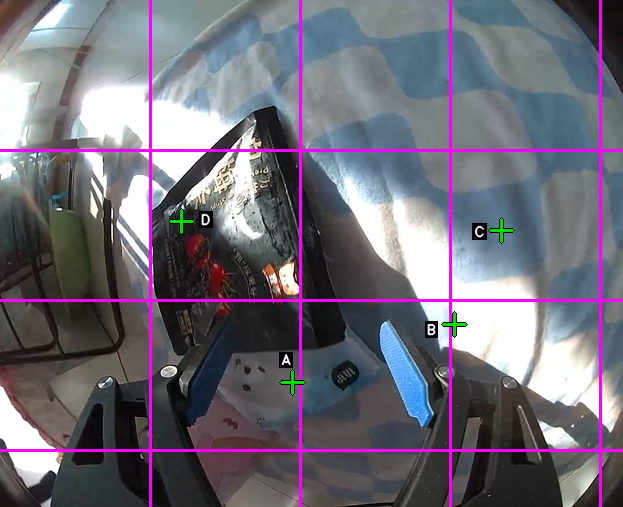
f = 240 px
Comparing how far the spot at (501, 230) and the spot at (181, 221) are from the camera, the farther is the spot at (181, 221).
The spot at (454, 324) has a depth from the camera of 4.3 inches.
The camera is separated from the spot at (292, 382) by 5.5 inches.
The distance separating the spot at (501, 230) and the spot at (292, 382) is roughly 5.8 inches.
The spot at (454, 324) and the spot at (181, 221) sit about 7.5 inches from each other.
